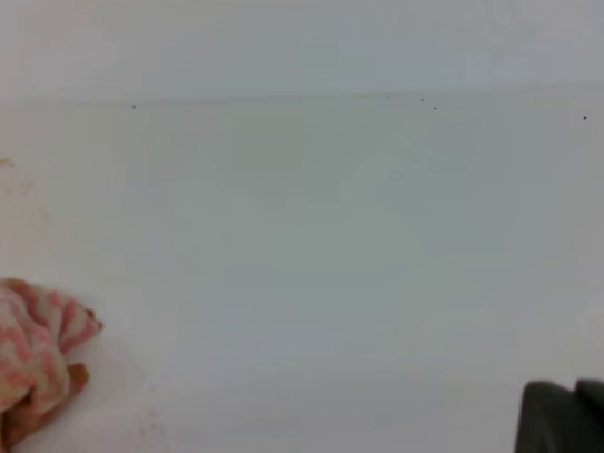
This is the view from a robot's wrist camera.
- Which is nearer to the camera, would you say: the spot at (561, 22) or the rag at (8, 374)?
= rag at (8, 374)
